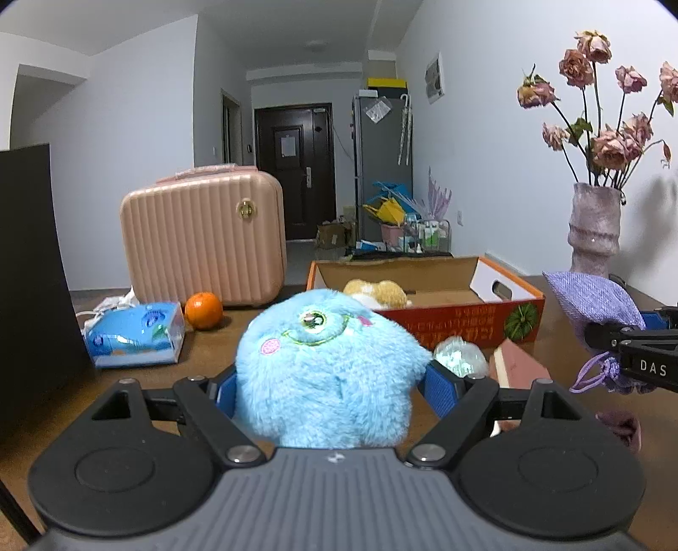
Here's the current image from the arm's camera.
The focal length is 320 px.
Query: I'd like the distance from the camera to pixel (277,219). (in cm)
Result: 53 cm.
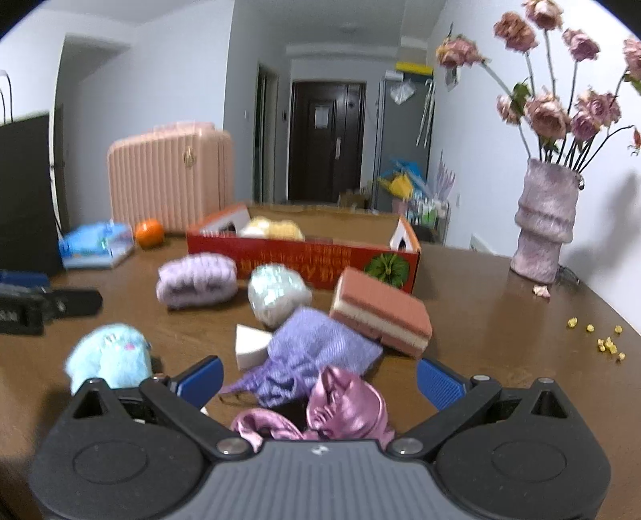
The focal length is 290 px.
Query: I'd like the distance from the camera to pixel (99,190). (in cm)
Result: 286 cm.
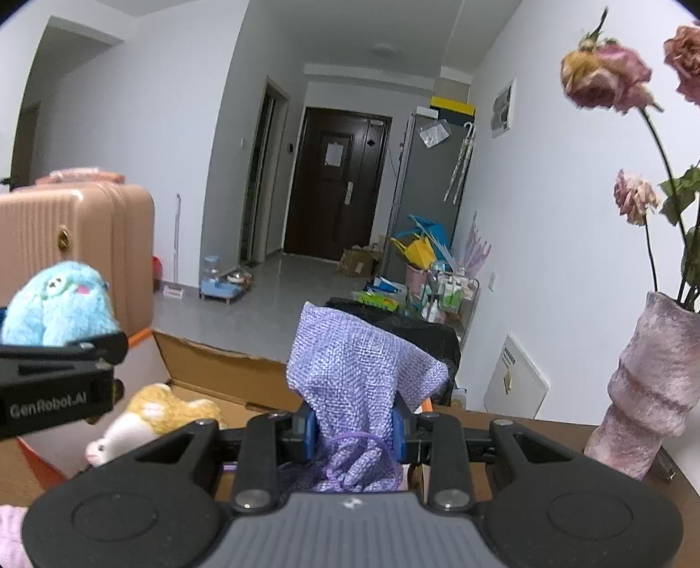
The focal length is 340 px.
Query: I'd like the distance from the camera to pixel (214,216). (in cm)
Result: 270 cm.
